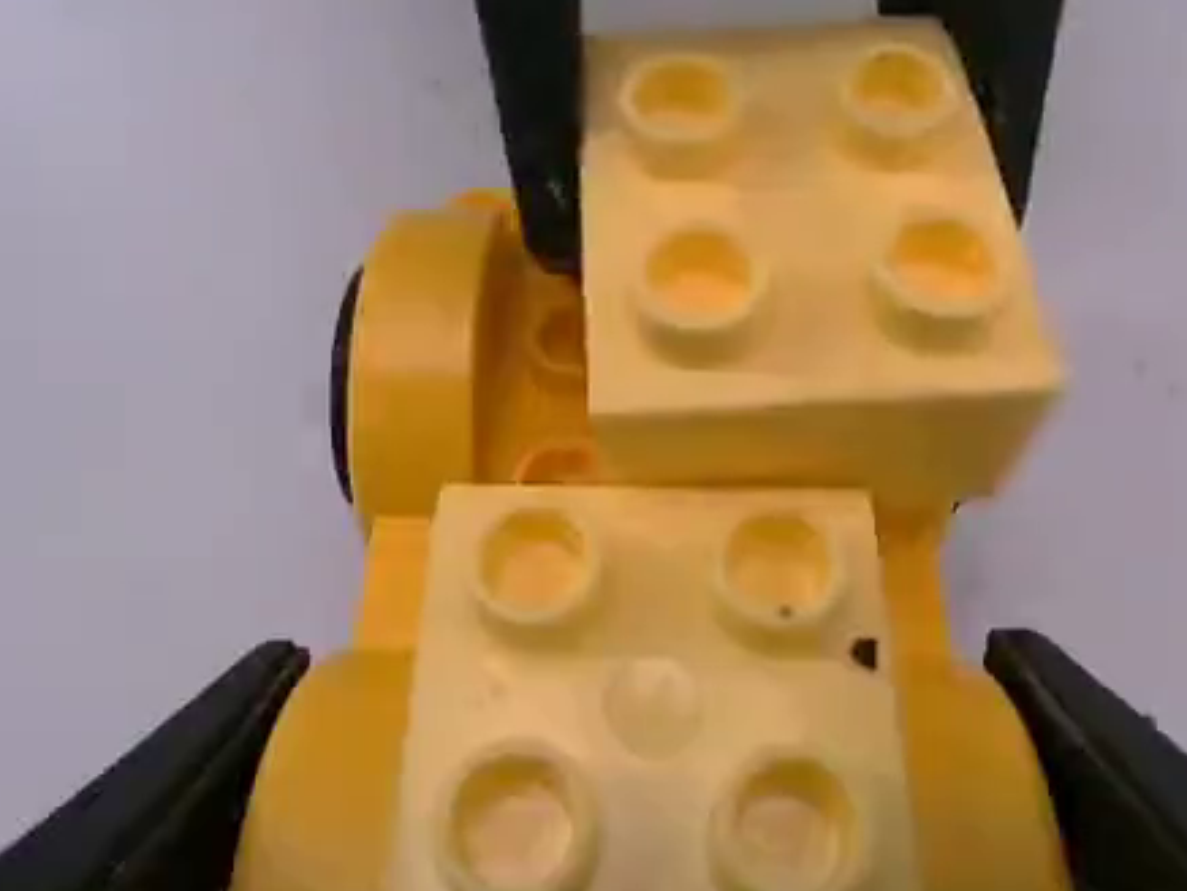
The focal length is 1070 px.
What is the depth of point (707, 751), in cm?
6.6
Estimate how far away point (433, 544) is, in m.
0.076
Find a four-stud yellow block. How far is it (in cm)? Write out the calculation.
Pixel: (805, 229)
Edge pixels: (588, 275), (1027, 257)
Size in pixels = √((1027 - 588)² + (275 - 257)²) = 439 px
True size ≈ 3.3 cm
Depth = focal length · true size / size in pixels = 1070 · 3.3 / 439 = 8.0 cm
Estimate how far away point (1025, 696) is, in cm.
8.3
